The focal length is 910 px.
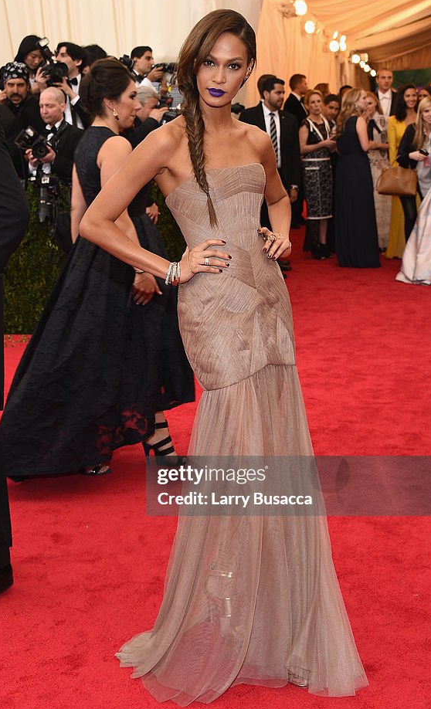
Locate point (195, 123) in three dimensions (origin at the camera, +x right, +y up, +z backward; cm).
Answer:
(-5, 56, -222)

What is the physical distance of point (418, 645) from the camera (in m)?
2.55

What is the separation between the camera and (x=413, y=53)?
29.5 metres

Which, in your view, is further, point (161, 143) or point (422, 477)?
point (422, 477)

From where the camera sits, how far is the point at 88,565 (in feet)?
10.3

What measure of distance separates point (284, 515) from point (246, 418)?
285 mm

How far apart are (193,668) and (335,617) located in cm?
39

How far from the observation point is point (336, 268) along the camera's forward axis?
9.51 meters

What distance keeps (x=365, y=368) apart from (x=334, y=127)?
650 centimetres

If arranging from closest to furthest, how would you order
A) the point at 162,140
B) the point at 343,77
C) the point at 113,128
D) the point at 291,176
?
the point at 162,140 < the point at 113,128 < the point at 291,176 < the point at 343,77

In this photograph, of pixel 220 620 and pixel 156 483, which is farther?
pixel 156 483

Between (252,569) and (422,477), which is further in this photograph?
(422,477)

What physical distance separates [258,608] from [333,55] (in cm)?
1846

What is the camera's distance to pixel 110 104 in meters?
3.69

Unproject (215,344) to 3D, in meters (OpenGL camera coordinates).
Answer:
(0.00, 0.02, -2.25)

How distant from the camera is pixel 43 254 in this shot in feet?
21.4

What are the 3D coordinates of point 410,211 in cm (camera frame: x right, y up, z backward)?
(200, 147, -930)

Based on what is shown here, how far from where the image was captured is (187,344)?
2317mm

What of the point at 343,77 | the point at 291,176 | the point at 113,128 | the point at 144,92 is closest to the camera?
the point at 113,128

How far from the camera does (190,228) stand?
2291mm

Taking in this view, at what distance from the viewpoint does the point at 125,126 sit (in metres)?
3.76

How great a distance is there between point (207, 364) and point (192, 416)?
8.42 ft

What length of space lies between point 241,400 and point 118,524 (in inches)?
56.1
